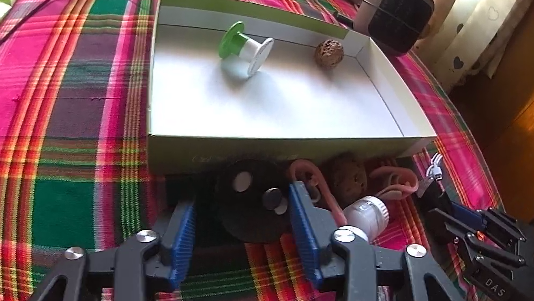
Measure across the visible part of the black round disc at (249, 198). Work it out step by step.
True span ≈ 4.1 cm
Edges: (249, 158), (251, 243)
Span in pixels = √((251 − 249)² + (243 − 158)²) = 85 px
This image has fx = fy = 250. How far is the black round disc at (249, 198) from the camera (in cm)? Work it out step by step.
Depth = focal length × true span ÷ span in pixels = 250 × 4.1 ÷ 85 = 12.1 cm
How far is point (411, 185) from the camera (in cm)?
16.5
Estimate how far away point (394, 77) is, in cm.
23.2
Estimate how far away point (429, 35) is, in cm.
43.9
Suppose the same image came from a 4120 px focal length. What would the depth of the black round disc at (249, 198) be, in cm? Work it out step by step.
Depth = focal length × true span ÷ span in pixels = 4120 × 4.1 ÷ 85 = 198.7 cm
